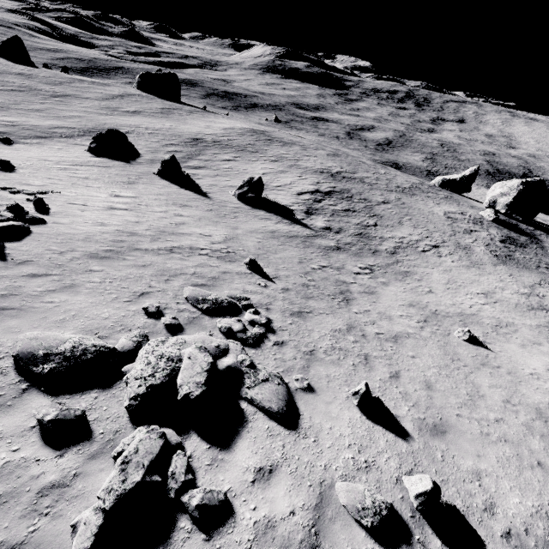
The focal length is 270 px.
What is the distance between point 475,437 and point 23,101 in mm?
71176

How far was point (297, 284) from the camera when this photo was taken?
46.4ft

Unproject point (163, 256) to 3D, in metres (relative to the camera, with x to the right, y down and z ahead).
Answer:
(-5.14, -0.81, 12.70)

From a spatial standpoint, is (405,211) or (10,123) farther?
(10,123)

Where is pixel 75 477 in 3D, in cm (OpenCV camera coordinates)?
(-323, 330, 447)

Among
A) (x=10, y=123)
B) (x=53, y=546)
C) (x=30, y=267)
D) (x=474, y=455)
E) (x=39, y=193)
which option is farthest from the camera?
(x=10, y=123)

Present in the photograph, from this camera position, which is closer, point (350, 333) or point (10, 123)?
point (350, 333)

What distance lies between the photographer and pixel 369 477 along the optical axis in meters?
5.85

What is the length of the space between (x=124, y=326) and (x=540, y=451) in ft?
41.4

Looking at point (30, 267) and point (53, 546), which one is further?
point (30, 267)

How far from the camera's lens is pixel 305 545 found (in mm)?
4488

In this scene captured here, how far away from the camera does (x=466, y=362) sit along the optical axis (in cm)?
1133

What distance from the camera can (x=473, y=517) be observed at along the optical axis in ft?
19.0

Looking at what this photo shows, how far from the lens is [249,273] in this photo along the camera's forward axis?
1373cm

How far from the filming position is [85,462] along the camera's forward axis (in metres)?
4.69

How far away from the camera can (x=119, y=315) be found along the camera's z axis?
8.30 m

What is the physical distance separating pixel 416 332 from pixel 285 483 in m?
9.84

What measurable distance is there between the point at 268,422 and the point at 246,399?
773 mm

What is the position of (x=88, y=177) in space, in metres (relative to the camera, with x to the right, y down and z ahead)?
(-15.58, -8.17, 23.03)

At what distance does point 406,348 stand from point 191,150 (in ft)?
122

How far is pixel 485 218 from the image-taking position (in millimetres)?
37281

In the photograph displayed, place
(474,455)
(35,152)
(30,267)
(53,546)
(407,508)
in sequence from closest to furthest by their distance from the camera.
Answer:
(53,546), (407,508), (474,455), (30,267), (35,152)

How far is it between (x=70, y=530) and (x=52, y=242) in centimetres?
1069
